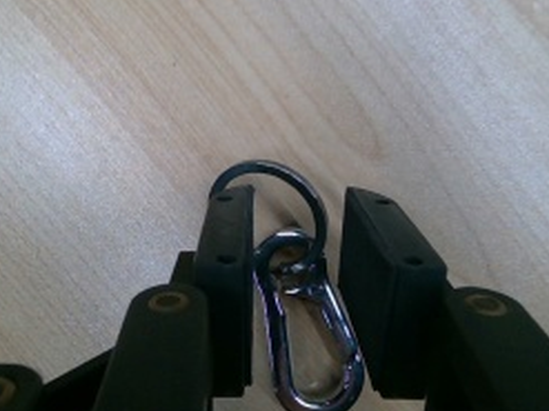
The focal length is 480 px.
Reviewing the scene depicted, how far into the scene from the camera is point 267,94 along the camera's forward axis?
0.399ft

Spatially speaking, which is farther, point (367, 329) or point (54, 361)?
point (54, 361)

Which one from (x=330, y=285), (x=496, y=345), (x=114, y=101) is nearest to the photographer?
(x=496, y=345)

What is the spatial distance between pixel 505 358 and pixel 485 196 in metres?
0.07

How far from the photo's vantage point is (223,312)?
0.07 m

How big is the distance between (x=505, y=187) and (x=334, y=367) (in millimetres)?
63

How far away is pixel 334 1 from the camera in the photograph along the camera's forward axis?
0.12 metres

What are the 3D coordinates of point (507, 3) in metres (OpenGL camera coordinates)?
(0.057, 0.050, -0.120)

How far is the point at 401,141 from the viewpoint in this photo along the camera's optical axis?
4.79 inches

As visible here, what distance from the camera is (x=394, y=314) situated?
7.6 cm

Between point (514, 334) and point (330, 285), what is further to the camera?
point (330, 285)

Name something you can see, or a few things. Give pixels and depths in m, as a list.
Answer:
- clip (307, 334): 0.112 m

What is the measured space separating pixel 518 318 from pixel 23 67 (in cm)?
12.4

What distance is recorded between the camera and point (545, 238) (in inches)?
4.82

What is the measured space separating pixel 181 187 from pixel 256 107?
2.8 cm

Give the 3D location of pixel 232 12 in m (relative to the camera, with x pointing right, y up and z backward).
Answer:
(-0.011, 0.048, -0.121)

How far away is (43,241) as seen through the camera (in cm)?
12.3

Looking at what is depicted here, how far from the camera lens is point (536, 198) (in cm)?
12.2
